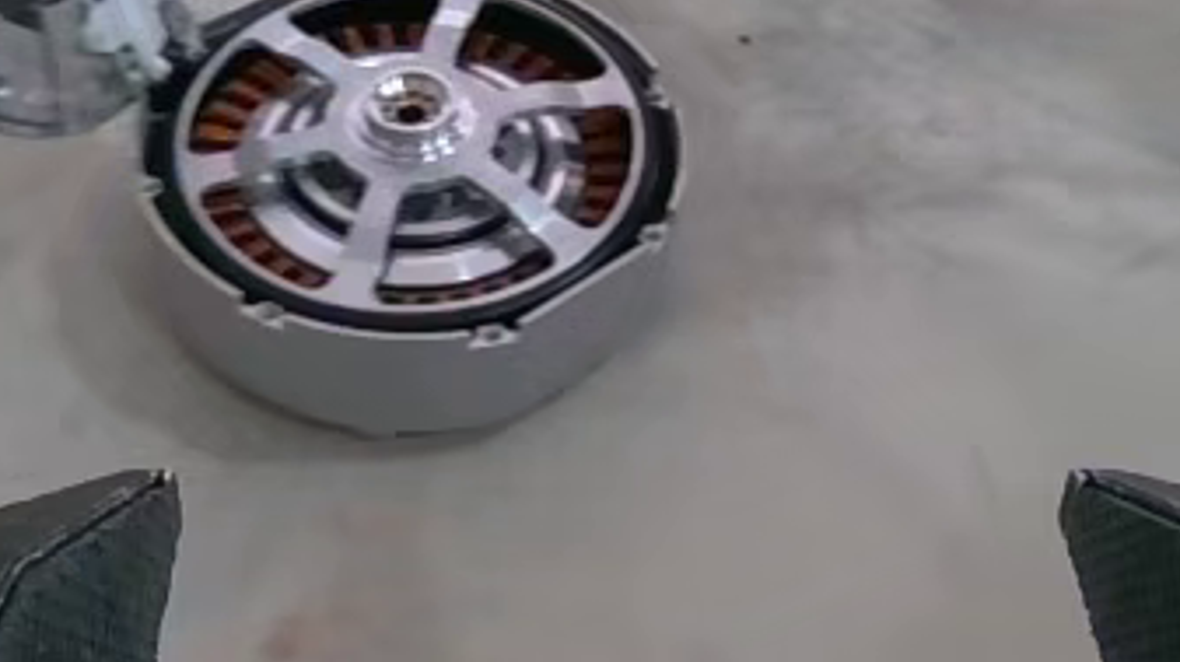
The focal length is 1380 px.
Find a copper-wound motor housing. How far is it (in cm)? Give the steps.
Position in the image: (407, 331)
Edge pixels: (145, 199), (677, 199)
Span in pixels = 677 − 145 = 532 px
True span ≈ 8.8 cm
Distance = focal length × true span / span in pixels = 1380 × 8.8 / 532 = 22.8 cm
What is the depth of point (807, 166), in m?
0.28
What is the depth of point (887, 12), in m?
0.31
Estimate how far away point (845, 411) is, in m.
0.24
